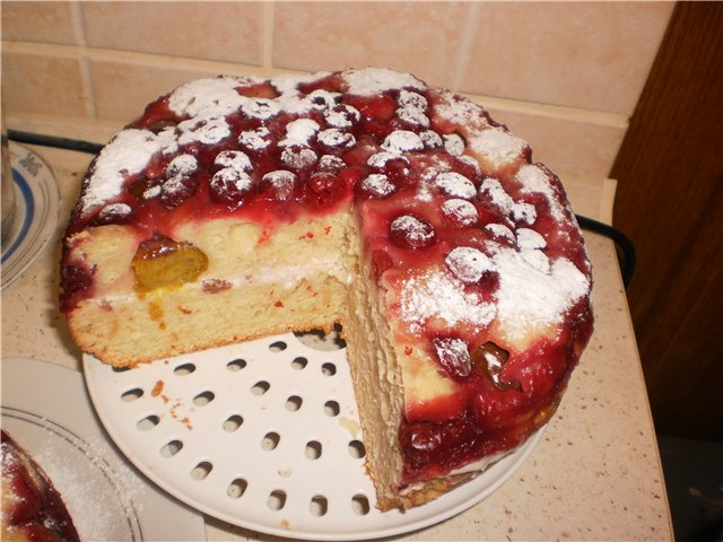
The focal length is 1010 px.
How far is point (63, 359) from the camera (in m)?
0.528
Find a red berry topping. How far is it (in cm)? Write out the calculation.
Location: (411, 232)
Opposite edges: (389, 227), (434, 236)
Span in pixels = √((434 - 389)² + (236 - 227)²) = 46 px
True span ≈ 2.1 cm
Distance = focal length × true span / span in pixels = 1010 × 2.1 / 46 = 46.1 cm
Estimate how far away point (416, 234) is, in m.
0.458
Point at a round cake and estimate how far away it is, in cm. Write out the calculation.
Location: (345, 254)
Opposite edges: (87, 173), (589, 335)
Span in pixels = √((589 - 87)² + (335 - 173)²) = 527 px
True span ≈ 25.4 cm
Distance = focal length × true span / span in pixels = 1010 × 25.4 / 527 = 48.7 cm
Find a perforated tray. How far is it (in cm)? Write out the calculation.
Location: (263, 439)
Opposite edges: (87, 382), (484, 497)
Span in pixels = √((484 - 87)² + (497 - 382)²) = 413 px
True span ≈ 19.3 cm
Distance = focal length × true span / span in pixels = 1010 × 19.3 / 413 = 47.2 cm
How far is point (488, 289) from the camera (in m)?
0.451
